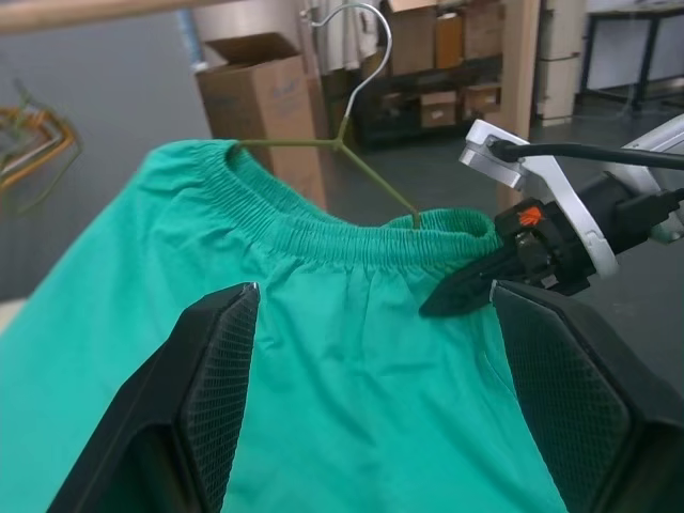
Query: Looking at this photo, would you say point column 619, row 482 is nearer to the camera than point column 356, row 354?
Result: Yes.
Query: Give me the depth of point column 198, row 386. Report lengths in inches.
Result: Its depth is about 2.6 inches.
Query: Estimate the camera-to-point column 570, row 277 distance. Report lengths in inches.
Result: About 9.4 inches from the camera.
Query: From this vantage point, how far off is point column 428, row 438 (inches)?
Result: Around 9.4 inches.
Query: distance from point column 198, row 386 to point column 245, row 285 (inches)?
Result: 1.4 inches or so.
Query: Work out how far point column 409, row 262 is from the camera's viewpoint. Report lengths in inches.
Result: Estimated at 10.5 inches.
